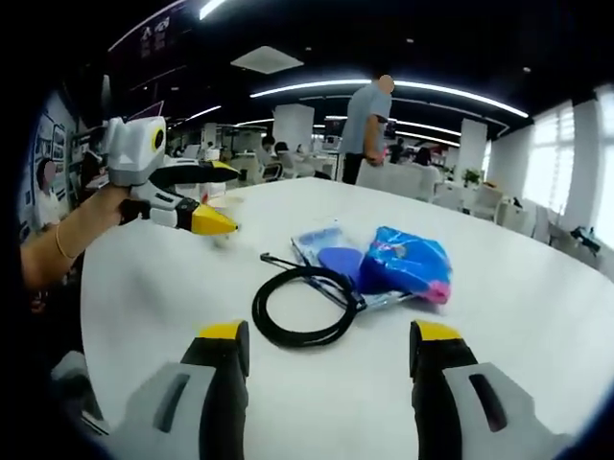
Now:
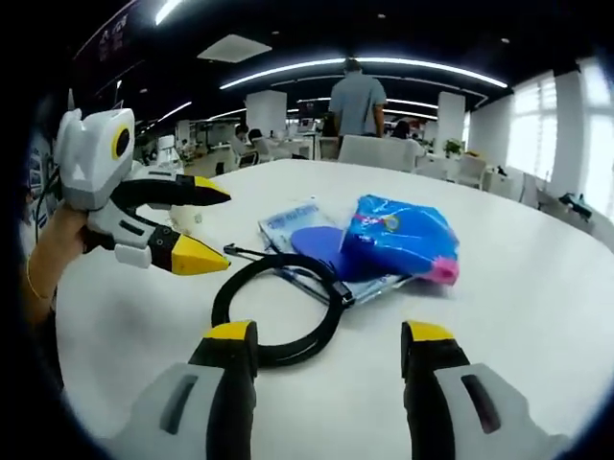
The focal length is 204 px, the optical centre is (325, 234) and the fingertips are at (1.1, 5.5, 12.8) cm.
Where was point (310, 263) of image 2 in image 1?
[333, 275]
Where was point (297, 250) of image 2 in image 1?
[323, 264]
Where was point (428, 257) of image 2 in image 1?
[426, 280]
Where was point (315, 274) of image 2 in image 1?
[337, 284]
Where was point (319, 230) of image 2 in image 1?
[343, 250]
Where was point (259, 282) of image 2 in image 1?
[290, 286]
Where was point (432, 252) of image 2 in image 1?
[430, 276]
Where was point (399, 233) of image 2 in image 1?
[406, 259]
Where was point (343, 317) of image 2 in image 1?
[356, 317]
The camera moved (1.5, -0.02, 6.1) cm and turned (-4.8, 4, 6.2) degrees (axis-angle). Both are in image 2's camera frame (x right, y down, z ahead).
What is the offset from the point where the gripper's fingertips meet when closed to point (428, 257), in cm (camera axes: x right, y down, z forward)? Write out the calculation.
Same point in image 1: (426, 280)
Lens distortion: too large to triangulate
Depth ~ 21.9 cm
Right of the camera ~ 12.2 cm
Down from the camera ~ 2.7 cm
From the fingertips = (right, down, depth) - fingertips = (12.2, 2.7, 21.9) - (1.1, 5.5, 12.8) = (11.1, -2.8, 9.1) cm
Would the fingertips close on that exact spot? no
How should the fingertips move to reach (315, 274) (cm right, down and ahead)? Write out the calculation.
Same point in image 1: (337, 284)
Lens distortion: too large to triangulate
Depth ~ 24.6 cm
Right of the camera = (x - centre x) * depth / focal length = (315 - 325) * 24.6 / 204 = -1.2 cm
Down from the camera = (y - centre y) * depth / focal length = (274 - 234) * 24.6 / 204 = 4.8 cm
From the fingertips = (right, down, depth) - fingertips = (-1.2, 4.8, 24.6) - (1.1, 5.5, 12.8) = (-2.3, -0.7, 11.8) cm
Would the fingertips close on that exact spot? no
